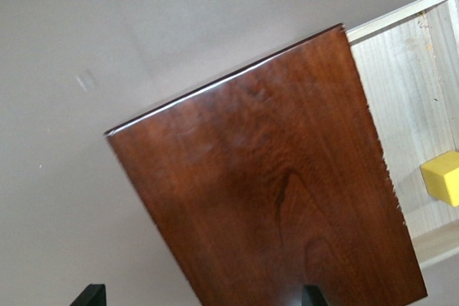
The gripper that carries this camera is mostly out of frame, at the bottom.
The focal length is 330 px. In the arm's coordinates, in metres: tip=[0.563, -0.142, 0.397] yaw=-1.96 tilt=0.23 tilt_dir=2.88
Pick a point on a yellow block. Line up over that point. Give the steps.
Yellow block: at (455, 180)
Spot straight below the gripper: (210, 170)
Error right in the image ≈ 0.303 m
Error up in the image ≈ -0.038 m
Image right, in the arm's axes = (cos(yaw), sin(yaw)) = (cos(-1.96), sin(-1.96)) = (-0.379, -0.925)
Image up, in the arm's axes = (-sin(yaw), cos(yaw)) = (0.925, -0.379)
Move = error right · image right + error up · image up = 0.303 · (-0.379, -0.925) + (-0.038) · (0.925, -0.379) = (-0.150, -0.266) m
New position = tip + move = (0.563, -0.142) + (-0.150, -0.266) = (0.413, -0.408) m
Length of the move = √((-0.150)² + (-0.266)²) = 0.305 m
Lined up before moving (within 0.02 m)? 0.305 ≥ 0.02, so no
